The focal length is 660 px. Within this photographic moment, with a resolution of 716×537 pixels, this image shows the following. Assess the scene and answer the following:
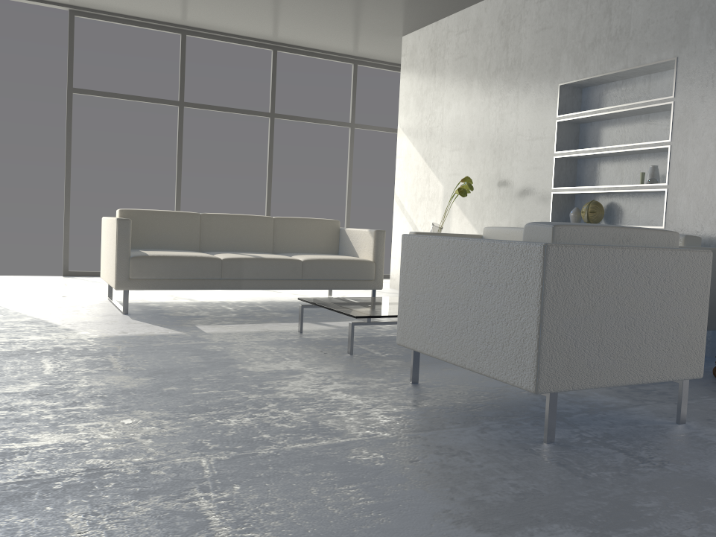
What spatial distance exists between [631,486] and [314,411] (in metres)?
0.98

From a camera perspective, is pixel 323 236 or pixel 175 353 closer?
pixel 175 353

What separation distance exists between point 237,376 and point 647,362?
149cm

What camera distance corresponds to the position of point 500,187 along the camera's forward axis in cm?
517

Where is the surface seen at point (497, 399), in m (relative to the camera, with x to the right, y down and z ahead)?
(0.52, 0.49, 2.45)

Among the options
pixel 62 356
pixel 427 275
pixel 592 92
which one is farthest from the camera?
pixel 592 92

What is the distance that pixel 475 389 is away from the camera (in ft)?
8.48

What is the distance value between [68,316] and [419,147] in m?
3.54

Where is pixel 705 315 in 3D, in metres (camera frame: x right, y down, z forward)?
(1.17, 0.16, 2.23)

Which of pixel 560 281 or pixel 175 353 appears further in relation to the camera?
pixel 175 353

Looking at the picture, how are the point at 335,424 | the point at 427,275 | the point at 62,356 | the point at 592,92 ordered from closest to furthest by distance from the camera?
1. the point at 335,424
2. the point at 427,275
3. the point at 62,356
4. the point at 592,92

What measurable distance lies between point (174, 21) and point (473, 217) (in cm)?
349

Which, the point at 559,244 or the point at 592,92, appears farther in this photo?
the point at 592,92

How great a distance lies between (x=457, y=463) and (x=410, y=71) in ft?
17.1

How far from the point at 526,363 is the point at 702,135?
2431 mm

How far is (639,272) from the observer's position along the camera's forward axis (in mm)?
2065

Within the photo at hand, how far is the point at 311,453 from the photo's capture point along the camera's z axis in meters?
1.79

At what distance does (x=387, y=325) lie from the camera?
413 cm

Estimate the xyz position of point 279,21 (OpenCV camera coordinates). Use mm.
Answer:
(-744, -2330, 6199)

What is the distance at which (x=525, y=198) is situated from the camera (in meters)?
4.91

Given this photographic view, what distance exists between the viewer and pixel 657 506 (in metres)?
1.54

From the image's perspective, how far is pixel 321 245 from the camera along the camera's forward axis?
208 inches

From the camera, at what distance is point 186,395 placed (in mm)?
2303
